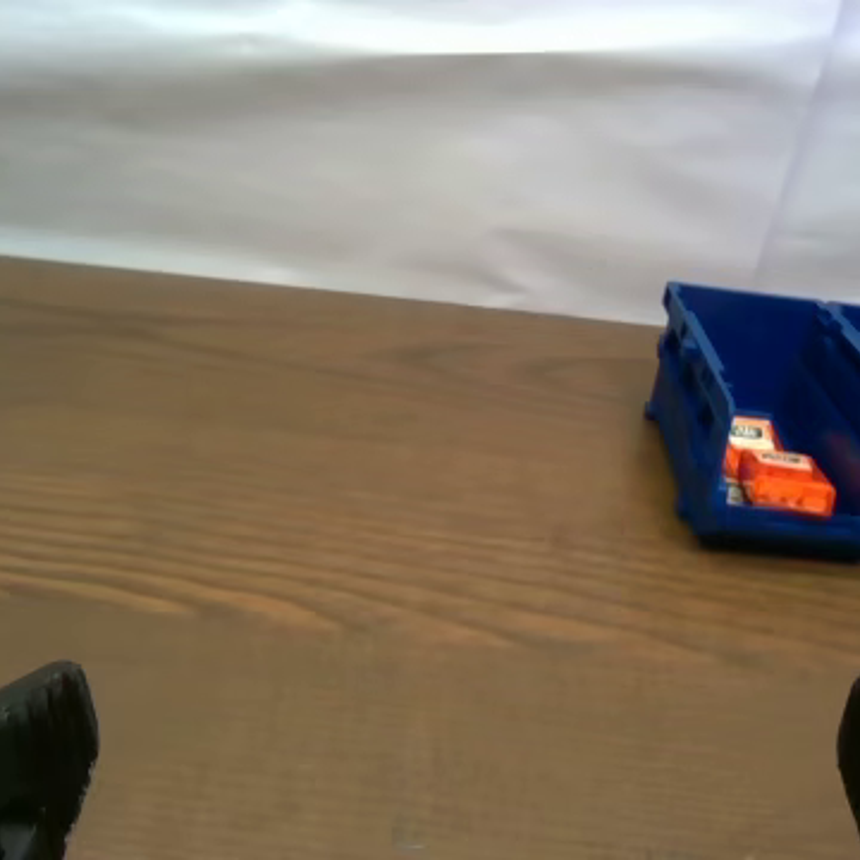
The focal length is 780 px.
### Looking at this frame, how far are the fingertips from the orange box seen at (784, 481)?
32 centimeters.

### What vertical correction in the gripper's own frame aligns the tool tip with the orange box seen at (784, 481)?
Down: 11 centimeters.

